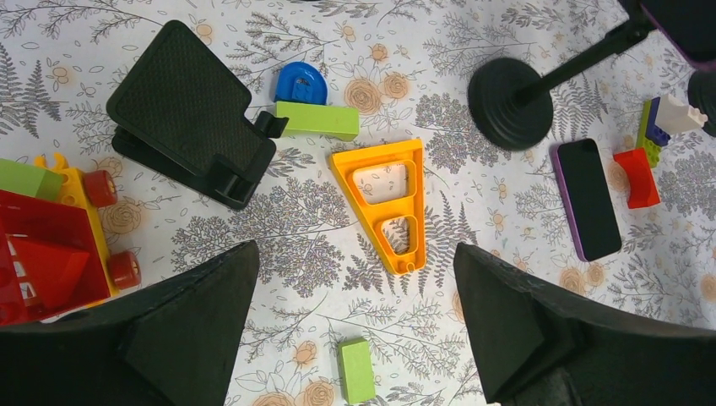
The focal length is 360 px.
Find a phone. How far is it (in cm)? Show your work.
Pixel: (575, 156)
Opposite edges: (571, 142), (601, 256)
Apparent size = √((601 - 571)² + (256 - 142)²) = 118 px
True size ≈ 14.3 cm
Distance from the camera = focal length × true size / apparent size = 360 × 14.3 / 118 = 43.6 cm
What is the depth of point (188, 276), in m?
0.104
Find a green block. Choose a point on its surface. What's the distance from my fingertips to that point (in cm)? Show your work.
Where the fingertips would meet: at (354, 252), depth ≈ 14.9 cm
Green block: at (314, 118), depth ≈ 32.1 cm
Forward = object depth - fingertip depth = 32.1 - 14.9 = 17.2 cm
Right of the fingertips ≈ -3.8 cm
Down from the fingertips ≈ -9.6 cm
Straight-line distance = √(forward² + right² + down²) = √(17.2² + (-3.8)² + (-9.6)²) = 20.1 cm
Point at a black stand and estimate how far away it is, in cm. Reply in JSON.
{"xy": [508, 90], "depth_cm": 40.6}
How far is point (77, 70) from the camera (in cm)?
28.6
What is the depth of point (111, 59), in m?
0.295
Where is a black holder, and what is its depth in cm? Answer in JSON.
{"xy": [180, 101], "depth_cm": 21.0}
